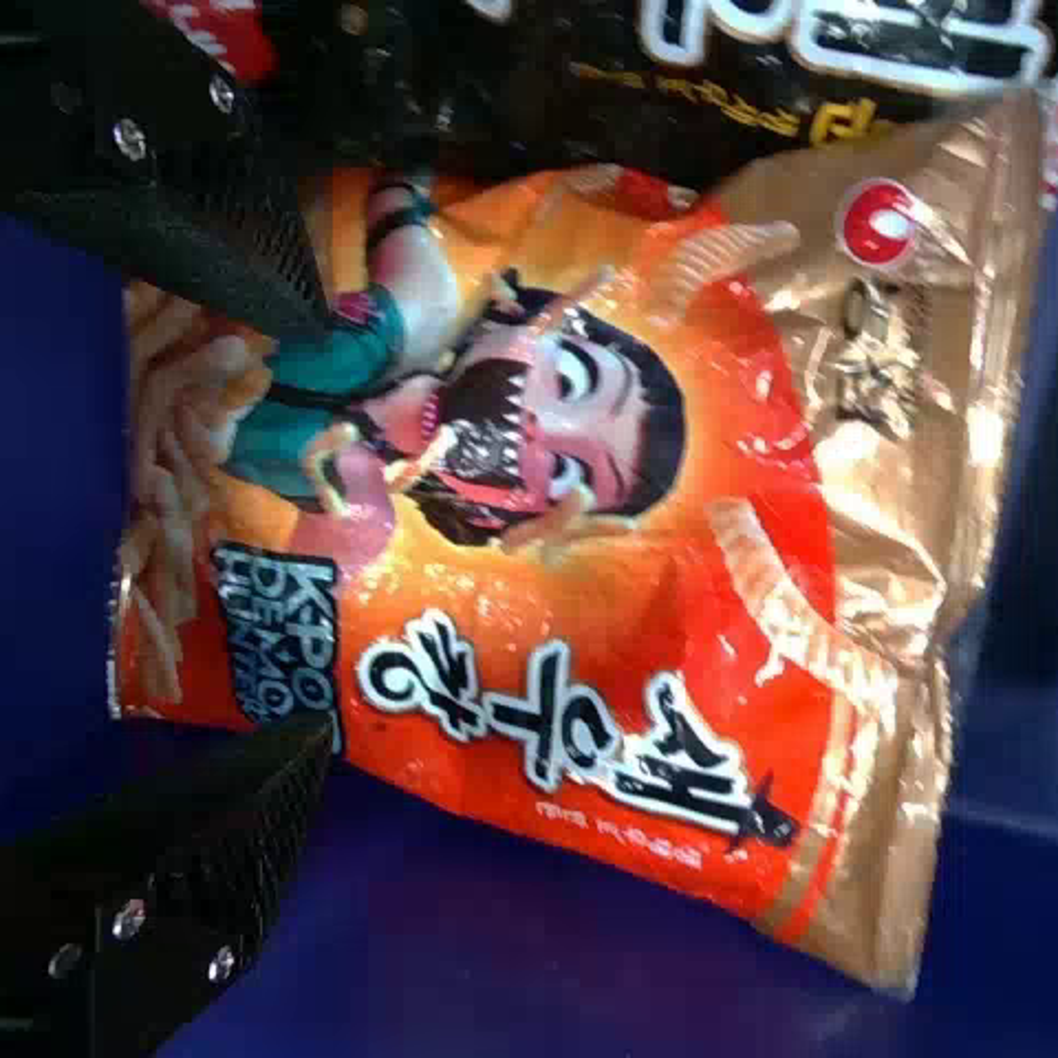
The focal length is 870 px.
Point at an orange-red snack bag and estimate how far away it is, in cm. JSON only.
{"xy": [609, 519], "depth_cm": 16.7}
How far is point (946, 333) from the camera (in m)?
0.158
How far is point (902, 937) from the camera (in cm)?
17.6
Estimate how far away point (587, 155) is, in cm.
17.7
